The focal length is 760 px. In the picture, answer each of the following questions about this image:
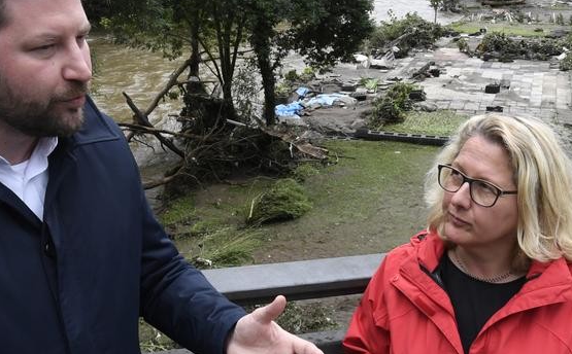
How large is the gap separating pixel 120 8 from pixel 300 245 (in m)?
5.48

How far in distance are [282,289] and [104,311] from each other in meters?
0.42

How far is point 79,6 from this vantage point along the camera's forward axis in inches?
57.1

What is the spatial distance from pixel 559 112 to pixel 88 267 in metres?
18.4

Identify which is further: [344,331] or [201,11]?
[201,11]

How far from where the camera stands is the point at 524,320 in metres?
1.76

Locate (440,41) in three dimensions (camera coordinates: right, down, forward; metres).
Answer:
(6.07, -5.33, 30.24)

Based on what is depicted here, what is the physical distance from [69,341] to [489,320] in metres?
0.96

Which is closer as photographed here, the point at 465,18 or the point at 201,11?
the point at 201,11

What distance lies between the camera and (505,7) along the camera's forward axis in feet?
135

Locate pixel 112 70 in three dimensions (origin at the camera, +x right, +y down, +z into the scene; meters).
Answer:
(-5.81, -3.57, 25.18)

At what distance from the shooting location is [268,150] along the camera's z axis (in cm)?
1517

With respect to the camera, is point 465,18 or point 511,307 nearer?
point 511,307

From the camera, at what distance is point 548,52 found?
26.6 metres

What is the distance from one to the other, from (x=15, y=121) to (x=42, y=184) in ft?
0.51

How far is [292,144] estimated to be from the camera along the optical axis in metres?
15.3

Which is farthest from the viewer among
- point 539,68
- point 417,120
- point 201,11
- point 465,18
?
point 465,18

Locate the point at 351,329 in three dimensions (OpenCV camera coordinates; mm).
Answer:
(166, 388, 1913)

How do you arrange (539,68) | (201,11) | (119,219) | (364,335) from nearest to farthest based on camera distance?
(119,219) → (364,335) → (201,11) → (539,68)

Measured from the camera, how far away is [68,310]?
4.67ft

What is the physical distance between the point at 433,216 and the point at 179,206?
464 inches

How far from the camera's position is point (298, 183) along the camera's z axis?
13821mm

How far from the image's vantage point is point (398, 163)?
15351mm
